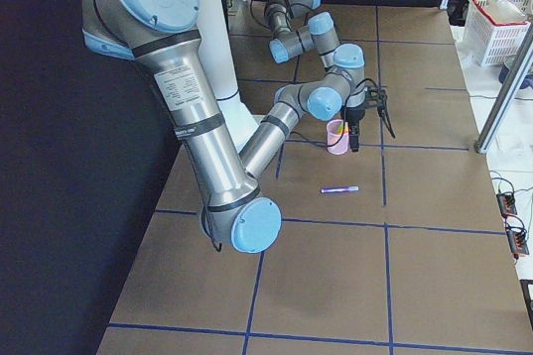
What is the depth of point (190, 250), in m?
1.183
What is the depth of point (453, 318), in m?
1.052
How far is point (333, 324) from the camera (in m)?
1.036
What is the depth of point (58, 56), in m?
0.856
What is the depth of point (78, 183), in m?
0.990
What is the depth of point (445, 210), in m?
1.278
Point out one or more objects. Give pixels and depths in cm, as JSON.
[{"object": "aluminium frame post", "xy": [507, 100], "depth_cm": 123.9}, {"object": "white plastic basket", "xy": [495, 31], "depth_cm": 180.6}]
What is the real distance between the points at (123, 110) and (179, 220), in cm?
39.0
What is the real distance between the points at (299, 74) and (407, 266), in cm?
111.3
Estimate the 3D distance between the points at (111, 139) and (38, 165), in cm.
32.4
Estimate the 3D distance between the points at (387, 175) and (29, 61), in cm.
107.2
